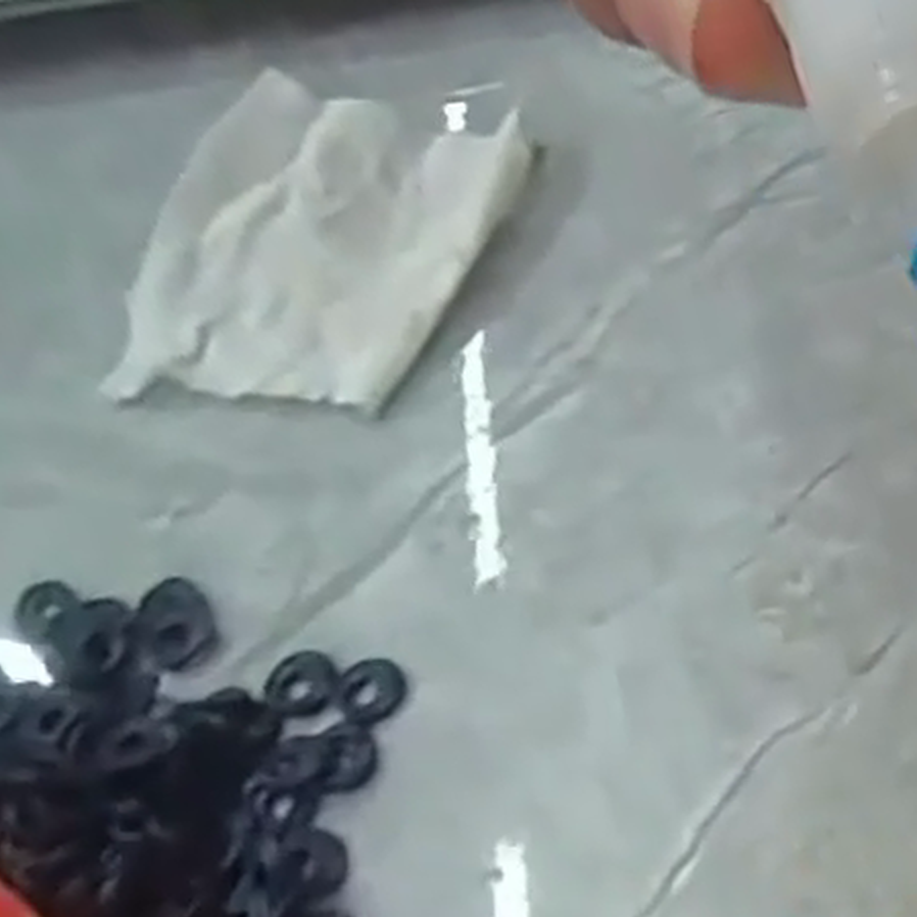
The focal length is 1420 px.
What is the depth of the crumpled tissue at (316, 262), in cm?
22.6
